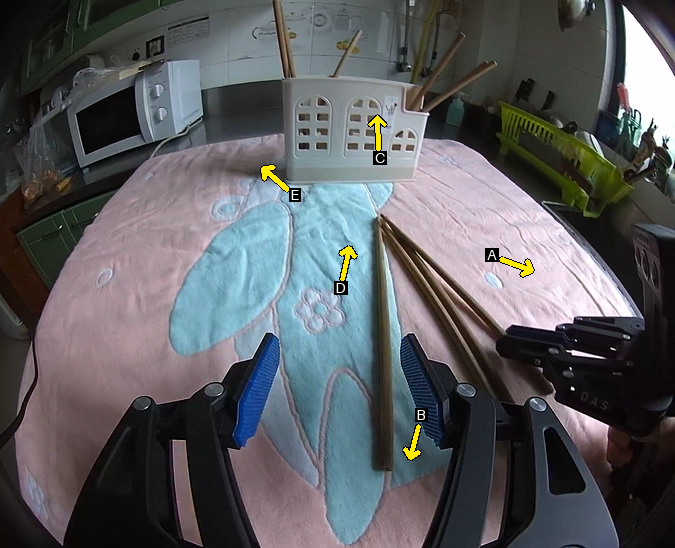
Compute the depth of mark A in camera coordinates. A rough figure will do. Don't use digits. Twenty-five centimetres
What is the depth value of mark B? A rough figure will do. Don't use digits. Twelve centimetres
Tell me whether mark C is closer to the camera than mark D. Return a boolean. False
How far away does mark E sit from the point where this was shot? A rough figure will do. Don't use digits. Thirty-seven centimetres
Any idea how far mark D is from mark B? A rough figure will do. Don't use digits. Nineteen centimetres
